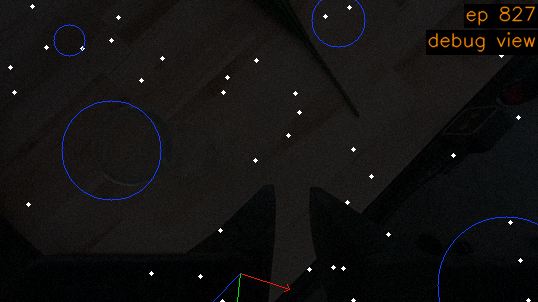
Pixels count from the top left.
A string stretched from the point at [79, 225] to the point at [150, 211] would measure 7.6 cm.
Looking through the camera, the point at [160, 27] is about 29.8 cm away.
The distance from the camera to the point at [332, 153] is 31.1 cm.
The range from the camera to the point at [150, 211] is 29.5 cm.
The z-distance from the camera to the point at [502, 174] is 123.6 cm.
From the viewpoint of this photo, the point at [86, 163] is 29.0 cm away.
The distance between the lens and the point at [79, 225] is 28.9 cm.
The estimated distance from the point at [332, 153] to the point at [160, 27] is 23.8 cm.
